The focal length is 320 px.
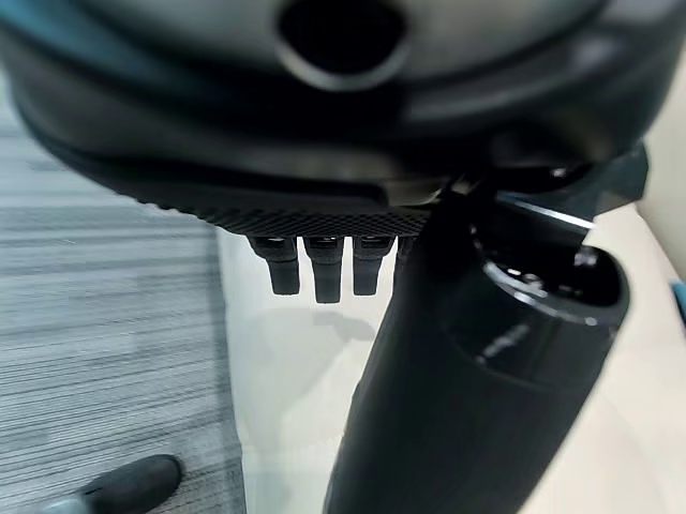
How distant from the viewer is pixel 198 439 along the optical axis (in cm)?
57.1

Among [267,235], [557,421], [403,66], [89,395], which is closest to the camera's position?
[403,66]

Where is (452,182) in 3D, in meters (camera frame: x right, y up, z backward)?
(0.019, 0.018, -0.066)

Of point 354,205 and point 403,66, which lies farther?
point 354,205

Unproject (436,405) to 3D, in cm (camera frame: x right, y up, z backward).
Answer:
(1.8, -3.1, -7.5)

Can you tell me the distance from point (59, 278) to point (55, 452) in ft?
0.99

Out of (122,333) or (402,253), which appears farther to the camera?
(122,333)

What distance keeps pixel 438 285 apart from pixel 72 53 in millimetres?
72

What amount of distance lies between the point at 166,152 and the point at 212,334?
657mm

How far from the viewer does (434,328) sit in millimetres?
71

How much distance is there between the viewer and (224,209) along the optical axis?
7.8 centimetres

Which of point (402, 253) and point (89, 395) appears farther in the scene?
point (89, 395)

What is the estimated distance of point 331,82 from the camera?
1.99 inches

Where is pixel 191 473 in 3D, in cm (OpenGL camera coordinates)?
(-28.4, -34.8, -55.1)

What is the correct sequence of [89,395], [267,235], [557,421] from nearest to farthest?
[557,421]
[267,235]
[89,395]

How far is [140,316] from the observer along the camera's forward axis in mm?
620

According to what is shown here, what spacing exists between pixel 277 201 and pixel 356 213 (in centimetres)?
1.9

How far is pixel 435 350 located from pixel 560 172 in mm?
44

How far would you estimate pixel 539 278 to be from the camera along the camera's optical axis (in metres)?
0.07

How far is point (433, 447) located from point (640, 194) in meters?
0.08

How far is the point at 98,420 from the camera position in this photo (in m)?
0.54

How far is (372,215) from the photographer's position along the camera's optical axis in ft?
0.27

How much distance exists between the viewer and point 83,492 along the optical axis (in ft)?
1.55
